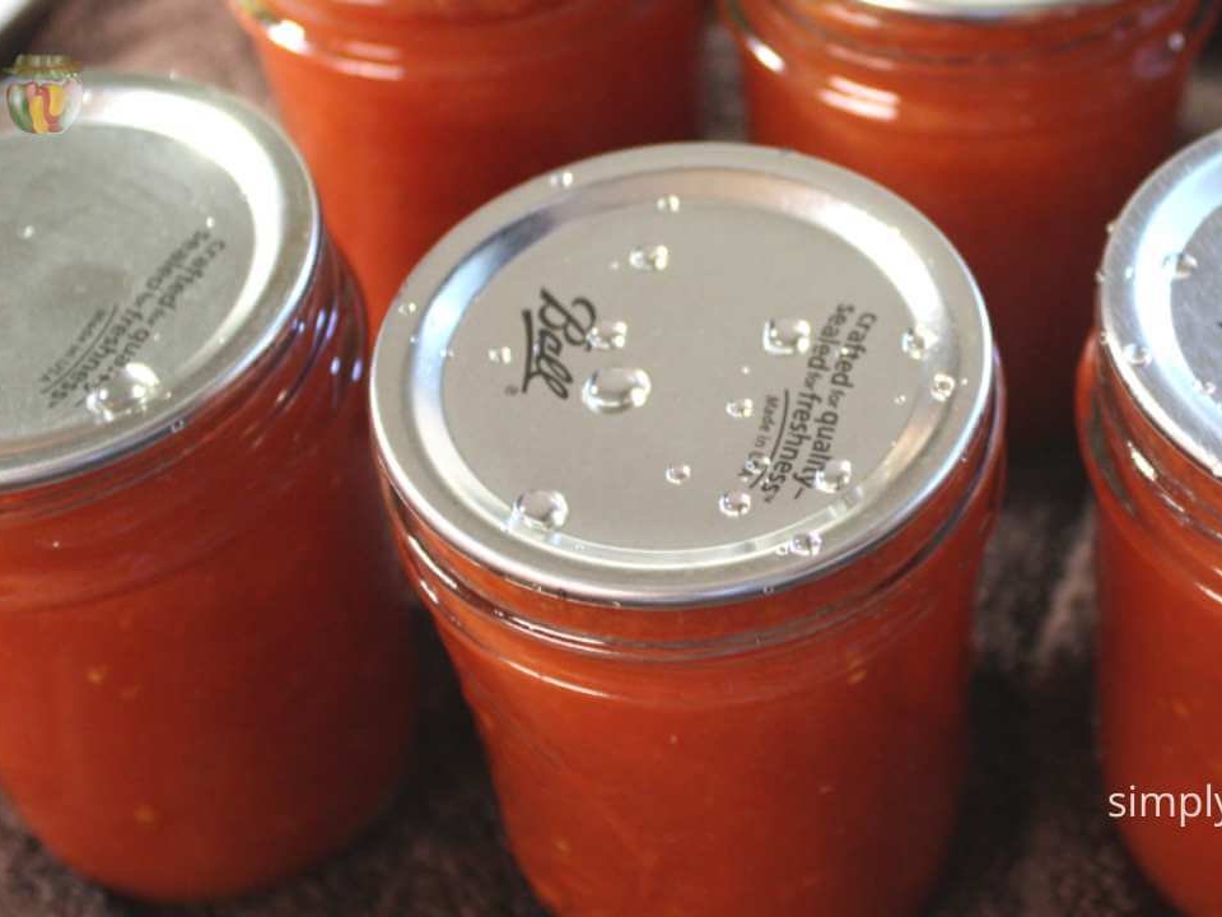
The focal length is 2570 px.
What does the silver metal lid at (679,375) measure across?
8.5 cm
